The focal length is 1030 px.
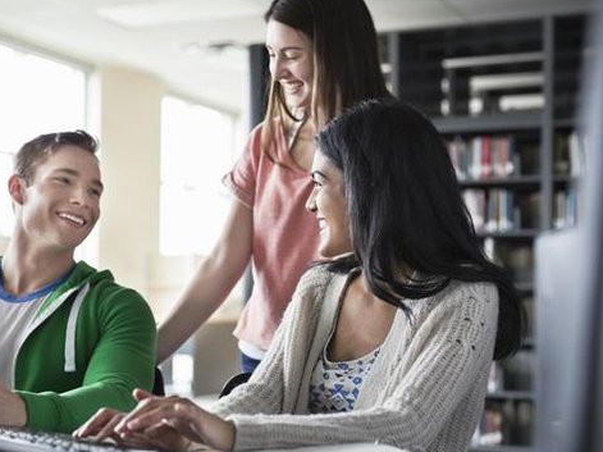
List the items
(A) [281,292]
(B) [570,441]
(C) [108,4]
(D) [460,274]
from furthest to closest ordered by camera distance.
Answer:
1. (C) [108,4]
2. (A) [281,292]
3. (D) [460,274]
4. (B) [570,441]

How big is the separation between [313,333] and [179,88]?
780 cm

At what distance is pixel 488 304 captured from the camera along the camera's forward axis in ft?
4.46

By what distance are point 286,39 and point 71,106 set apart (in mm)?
6256

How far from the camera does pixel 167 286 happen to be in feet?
21.1

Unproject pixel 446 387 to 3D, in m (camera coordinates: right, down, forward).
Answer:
(0.18, 0.20, 1.25)

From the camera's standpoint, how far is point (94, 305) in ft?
5.46

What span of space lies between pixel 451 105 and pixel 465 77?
0.27m

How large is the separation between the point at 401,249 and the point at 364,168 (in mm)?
127

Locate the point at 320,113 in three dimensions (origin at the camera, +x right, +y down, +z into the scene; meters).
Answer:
(0.03, -0.20, 1.87)

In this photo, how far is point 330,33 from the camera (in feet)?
6.10

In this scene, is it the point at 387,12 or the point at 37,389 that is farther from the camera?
the point at 387,12

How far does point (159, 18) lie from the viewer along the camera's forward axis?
6687 millimetres

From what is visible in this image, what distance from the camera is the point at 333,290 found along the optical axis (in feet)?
5.03

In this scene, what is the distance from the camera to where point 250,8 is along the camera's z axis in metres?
6.36

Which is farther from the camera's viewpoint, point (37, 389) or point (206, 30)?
point (206, 30)

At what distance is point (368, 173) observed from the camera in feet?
4.76

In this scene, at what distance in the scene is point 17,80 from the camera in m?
7.27

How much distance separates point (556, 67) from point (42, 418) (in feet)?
15.7

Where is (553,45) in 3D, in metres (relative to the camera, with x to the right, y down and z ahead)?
(1.37, -0.98, 5.66)

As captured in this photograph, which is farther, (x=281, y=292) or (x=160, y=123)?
(x=160, y=123)

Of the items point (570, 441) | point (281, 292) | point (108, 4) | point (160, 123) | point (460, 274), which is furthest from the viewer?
point (160, 123)

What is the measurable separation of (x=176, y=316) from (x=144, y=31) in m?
5.23
